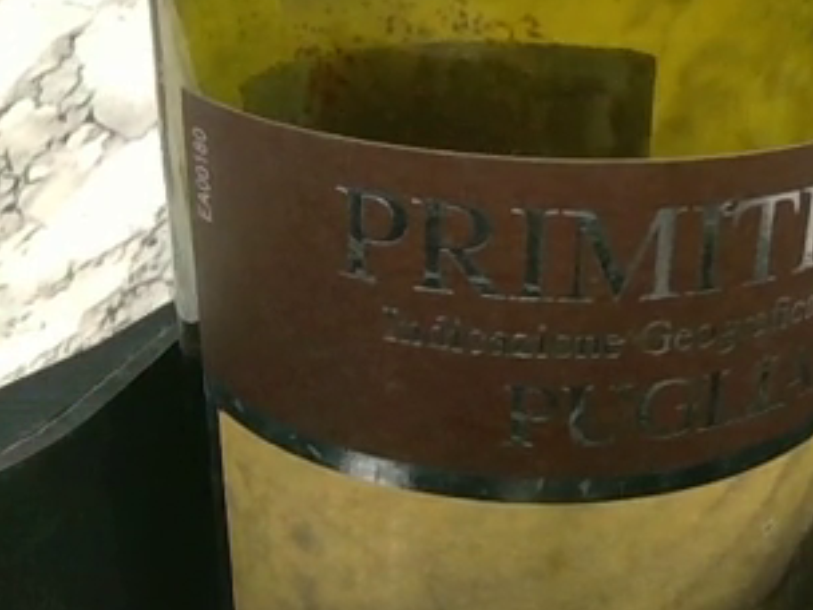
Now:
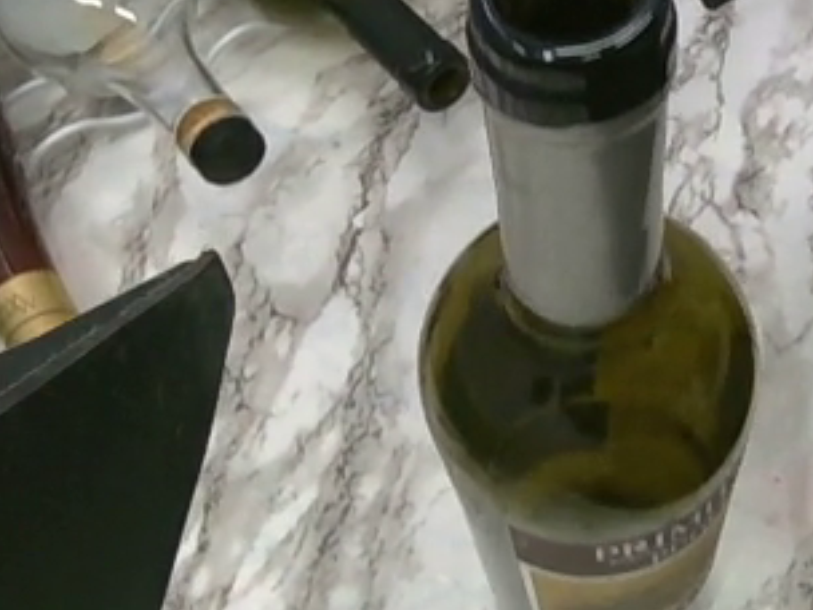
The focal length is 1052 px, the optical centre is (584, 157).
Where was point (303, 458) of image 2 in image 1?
[69, 286]
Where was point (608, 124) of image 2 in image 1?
moved
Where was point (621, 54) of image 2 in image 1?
moved
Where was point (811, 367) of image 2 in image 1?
hidden
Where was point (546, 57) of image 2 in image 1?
moved
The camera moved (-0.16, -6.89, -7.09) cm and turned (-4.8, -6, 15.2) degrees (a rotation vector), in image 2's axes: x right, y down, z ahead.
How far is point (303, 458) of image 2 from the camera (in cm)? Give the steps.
Same point in image 1: (69, 286)
Lens distortion: small
Without the rotation = (69, 286) rotated by (4.8, 6, -15.2) degrees = (240, 304)
Disparity in y = 304 - 458 = -154 px
Pixels from centre = 304 - 157 = 147 px
Depth = (focal length * move down - pixels from centre * move ahead) / disparity = (1052 * (-6.89) - 147 * (-7.09)) / (-154) = (-7248.28 - (-1042.23)) / (-154) = -6206.05 / (-154) = 40.3 cm
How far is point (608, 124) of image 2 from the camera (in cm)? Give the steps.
Same point in image 1: it moved, so can't triangulate
Depth by eye: about 14.0 cm
